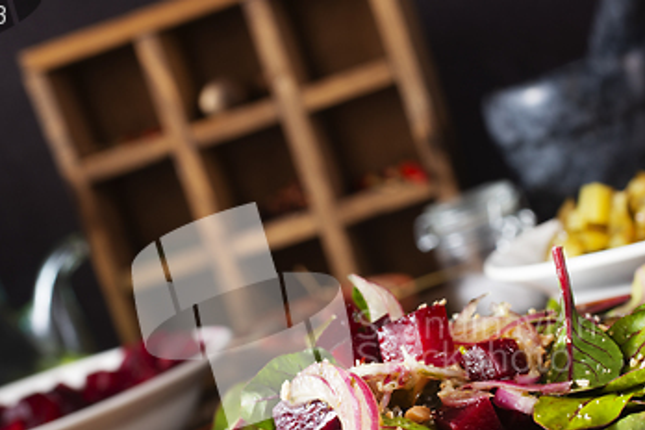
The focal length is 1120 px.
Going straight from the red onion slice seen at 343,406 to the salad seen at 429,427 covers 3 cm.
